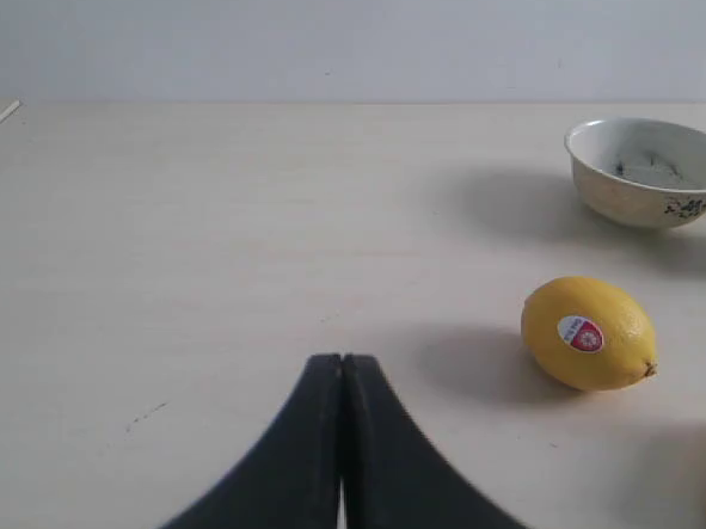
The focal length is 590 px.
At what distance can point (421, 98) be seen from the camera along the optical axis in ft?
2.16

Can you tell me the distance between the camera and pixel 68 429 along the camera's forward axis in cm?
31.5

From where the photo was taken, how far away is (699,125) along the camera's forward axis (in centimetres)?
61.7

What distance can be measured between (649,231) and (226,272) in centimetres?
32.4

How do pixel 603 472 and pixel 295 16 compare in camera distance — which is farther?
pixel 295 16

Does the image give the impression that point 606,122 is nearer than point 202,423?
No

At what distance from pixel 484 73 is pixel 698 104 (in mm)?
241

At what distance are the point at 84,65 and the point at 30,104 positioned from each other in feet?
0.27

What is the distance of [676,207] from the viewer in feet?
1.37

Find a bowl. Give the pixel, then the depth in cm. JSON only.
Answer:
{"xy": [649, 172], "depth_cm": 50.6}

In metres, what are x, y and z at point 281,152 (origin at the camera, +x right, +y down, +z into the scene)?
(-0.070, -0.109, 0.566)

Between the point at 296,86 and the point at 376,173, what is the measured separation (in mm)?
184

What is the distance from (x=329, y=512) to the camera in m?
0.07

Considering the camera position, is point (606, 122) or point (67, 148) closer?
point (606, 122)

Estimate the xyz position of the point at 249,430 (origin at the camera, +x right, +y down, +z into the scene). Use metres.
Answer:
(-0.055, 0.087, 0.314)

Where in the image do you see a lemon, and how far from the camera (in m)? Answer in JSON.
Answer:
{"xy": [589, 333], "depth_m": 0.302}

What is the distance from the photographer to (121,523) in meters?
0.28

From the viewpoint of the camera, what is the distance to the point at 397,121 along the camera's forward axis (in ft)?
2.05

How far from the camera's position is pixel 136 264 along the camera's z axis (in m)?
0.42
